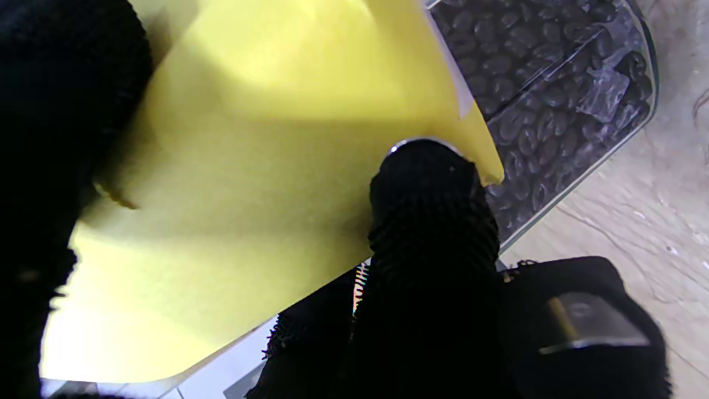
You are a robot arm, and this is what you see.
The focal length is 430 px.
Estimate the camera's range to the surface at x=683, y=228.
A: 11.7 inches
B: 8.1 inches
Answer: B
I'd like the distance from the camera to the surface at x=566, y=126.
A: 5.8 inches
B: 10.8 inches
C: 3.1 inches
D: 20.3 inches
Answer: A
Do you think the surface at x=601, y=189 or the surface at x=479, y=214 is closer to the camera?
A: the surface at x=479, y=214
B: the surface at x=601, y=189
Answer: A
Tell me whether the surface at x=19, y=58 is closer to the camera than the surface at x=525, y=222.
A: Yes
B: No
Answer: A
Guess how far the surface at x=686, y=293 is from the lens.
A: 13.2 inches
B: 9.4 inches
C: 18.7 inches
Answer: B
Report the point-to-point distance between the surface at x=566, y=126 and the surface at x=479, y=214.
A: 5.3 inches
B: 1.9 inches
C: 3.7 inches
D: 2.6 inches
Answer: C
